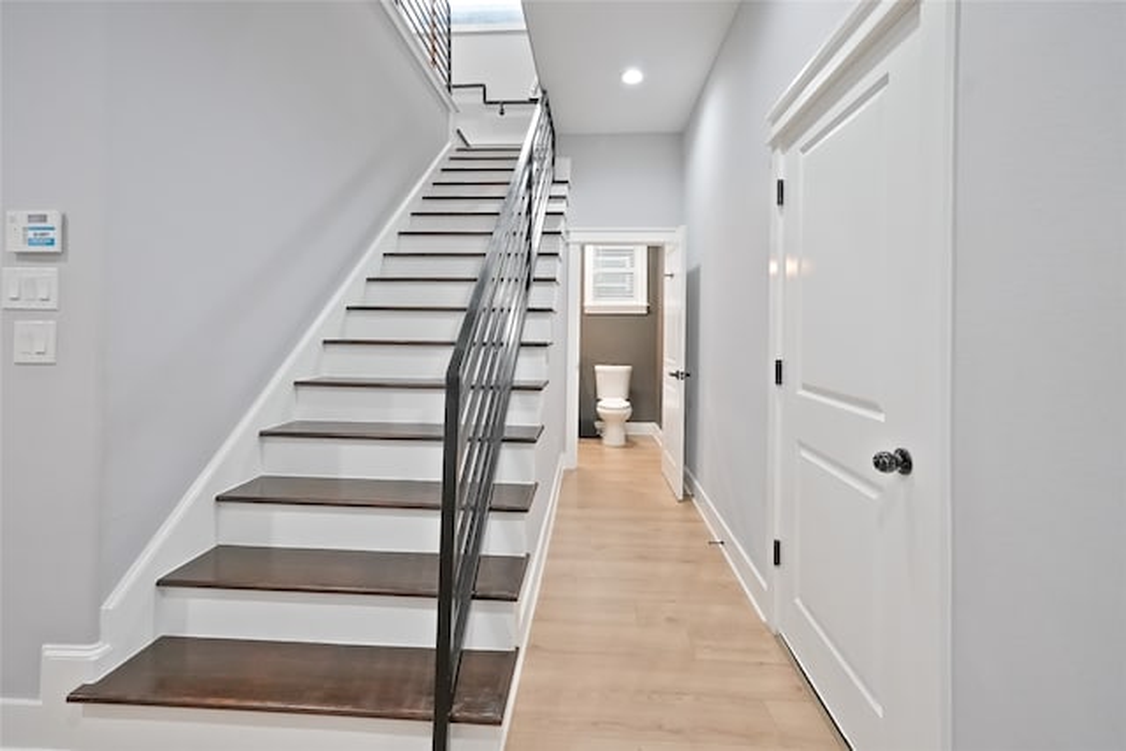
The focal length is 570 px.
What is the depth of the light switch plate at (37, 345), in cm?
152.3
